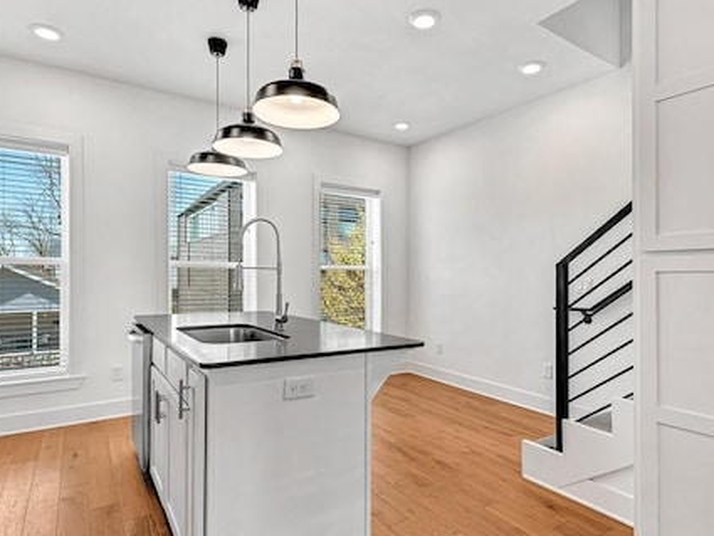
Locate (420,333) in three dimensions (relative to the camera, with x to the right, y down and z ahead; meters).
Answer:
(0.79, 0.81, 5.57)

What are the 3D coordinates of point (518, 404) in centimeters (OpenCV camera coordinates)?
(152, 128, 423)

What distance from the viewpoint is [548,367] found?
13.0 feet

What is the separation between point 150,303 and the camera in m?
4.03

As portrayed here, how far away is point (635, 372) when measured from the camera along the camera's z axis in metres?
1.78

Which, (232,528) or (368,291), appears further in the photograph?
(368,291)

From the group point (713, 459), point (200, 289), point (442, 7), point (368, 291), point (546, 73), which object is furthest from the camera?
point (368, 291)

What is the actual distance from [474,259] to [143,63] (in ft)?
11.4

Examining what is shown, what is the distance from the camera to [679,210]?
5.39 feet

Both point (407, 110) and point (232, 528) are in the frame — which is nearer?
point (232, 528)

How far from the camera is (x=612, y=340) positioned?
3.51m

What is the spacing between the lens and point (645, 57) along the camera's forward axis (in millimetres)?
1749

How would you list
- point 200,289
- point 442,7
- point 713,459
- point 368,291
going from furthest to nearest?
1. point 368,291
2. point 200,289
3. point 442,7
4. point 713,459

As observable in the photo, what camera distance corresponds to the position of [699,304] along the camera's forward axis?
1588 mm

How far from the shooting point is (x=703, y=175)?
1.59 m

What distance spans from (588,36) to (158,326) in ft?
11.3

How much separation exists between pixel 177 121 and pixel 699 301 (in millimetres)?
4116

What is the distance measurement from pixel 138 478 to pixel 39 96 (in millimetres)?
2986

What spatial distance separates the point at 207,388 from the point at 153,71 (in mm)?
3170

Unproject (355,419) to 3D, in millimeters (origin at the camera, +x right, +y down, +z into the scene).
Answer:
(-4, 611, 1822)

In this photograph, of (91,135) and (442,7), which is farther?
(91,135)

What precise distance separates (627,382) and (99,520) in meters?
3.57

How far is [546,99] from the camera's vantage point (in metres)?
4.09
